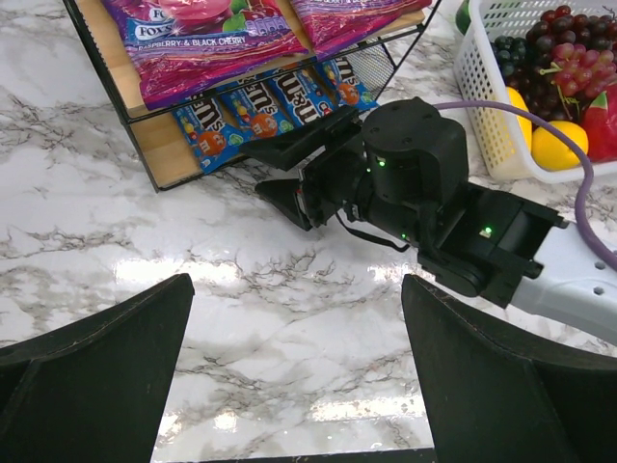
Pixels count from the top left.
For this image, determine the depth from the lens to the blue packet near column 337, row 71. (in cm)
47.1

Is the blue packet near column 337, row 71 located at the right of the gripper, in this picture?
Yes

